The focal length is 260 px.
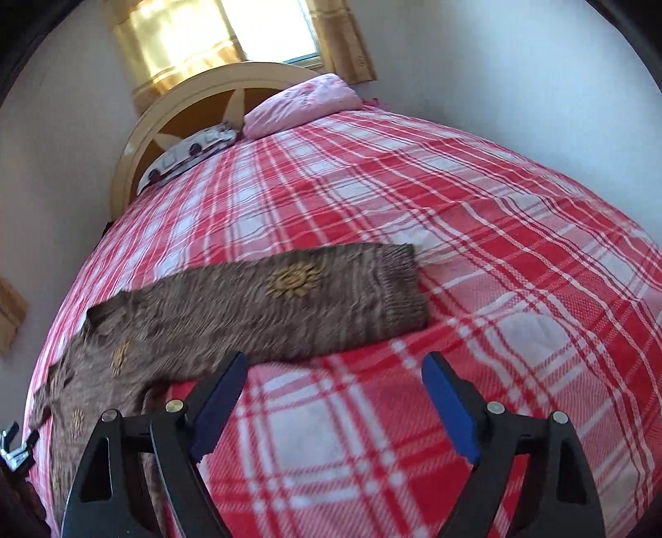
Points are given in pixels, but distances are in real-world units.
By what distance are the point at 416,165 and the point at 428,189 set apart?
0.10 meters

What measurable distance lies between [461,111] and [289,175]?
153.4 centimetres

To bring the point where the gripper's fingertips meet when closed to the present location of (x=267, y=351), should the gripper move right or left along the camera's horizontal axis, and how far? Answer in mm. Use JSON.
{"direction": "left", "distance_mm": 52}

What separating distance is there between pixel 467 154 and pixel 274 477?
1.765ft

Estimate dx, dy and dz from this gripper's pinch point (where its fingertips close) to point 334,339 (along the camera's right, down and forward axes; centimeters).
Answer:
(-0.1, 0.2, 4.8)

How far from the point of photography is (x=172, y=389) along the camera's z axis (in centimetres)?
19.4

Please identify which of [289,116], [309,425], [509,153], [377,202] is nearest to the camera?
[309,425]

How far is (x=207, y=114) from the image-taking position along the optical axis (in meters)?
1.20

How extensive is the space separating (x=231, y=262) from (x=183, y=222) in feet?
1.10

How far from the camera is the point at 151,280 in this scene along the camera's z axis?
0.37 metres

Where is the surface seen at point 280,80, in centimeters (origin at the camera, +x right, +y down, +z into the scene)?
(-32.8, -126.8, 118.1)

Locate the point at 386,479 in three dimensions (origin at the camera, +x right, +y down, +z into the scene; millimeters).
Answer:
(29, 107, 108)

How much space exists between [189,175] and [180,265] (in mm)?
860

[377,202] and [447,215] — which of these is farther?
[377,202]

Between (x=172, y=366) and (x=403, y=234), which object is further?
(x=403, y=234)

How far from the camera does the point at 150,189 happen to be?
1097 millimetres

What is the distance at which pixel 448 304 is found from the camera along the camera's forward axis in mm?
184

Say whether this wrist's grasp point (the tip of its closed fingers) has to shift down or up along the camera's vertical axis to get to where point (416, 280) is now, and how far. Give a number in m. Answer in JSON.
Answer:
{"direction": "up", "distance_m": 0.040}

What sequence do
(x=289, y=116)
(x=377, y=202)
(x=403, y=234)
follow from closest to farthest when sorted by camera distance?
(x=403, y=234), (x=377, y=202), (x=289, y=116)

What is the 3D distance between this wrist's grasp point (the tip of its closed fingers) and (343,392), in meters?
0.04

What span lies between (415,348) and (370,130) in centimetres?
65.8

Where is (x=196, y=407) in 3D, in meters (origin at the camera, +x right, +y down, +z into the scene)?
(-0.044, 0.039, 0.066)

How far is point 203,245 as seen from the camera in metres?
0.39

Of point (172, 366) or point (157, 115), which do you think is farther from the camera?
point (157, 115)

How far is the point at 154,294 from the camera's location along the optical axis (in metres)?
0.32

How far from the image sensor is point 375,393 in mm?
147

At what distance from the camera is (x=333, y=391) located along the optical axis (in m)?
0.16
